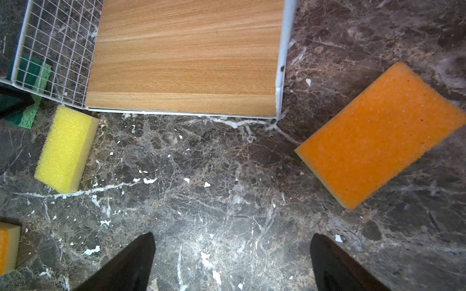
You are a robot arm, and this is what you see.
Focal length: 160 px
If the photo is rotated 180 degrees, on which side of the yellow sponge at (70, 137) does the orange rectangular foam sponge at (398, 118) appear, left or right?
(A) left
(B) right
A
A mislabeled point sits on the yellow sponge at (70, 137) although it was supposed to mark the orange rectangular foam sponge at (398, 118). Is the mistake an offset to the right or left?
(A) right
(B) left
B
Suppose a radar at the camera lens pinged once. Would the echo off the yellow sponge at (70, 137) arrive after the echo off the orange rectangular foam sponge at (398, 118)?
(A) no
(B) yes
B
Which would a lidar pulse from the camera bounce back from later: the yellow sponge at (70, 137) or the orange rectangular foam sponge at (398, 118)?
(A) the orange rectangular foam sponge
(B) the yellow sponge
B
